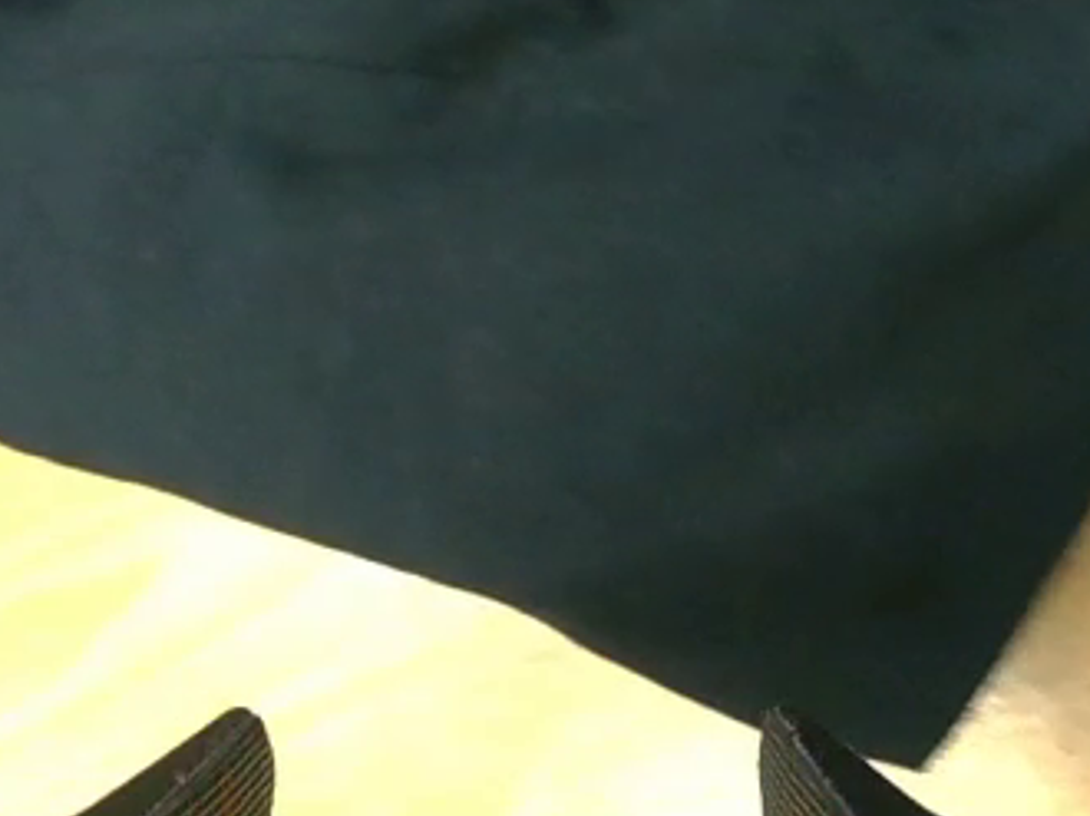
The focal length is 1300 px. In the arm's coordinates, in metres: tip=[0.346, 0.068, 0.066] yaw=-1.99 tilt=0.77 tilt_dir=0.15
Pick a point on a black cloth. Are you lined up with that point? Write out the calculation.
Black cloth: at (665, 213)
Spot straight below the gripper: (666, 633)
Offset right in the image ≈ 0.000 m
Offset up in the image ≈ 0.058 m
Image right, in the arm's axes = (cos(yaw), sin(yaw)) = (cos(-1.99), sin(-1.99)) = (-0.407, -0.913)
Image up, in the arm's axes = (-sin(yaw), cos(yaw)) = (0.913, -0.407)
Move = offset right × image right + offset up × image up = 0.000 × (-0.407, -0.913) + 0.058 × (0.913, -0.407) = (0.053, -0.024) m
New position = tip + move = (0.346, 0.068) + (0.053, -0.024) = (0.399, 0.044) m
Distance to move = √(0.053² + (-0.024)²) = 0.058 m
Lined up (within 0.02 m)? 0.058 ≥ 0.02, so no
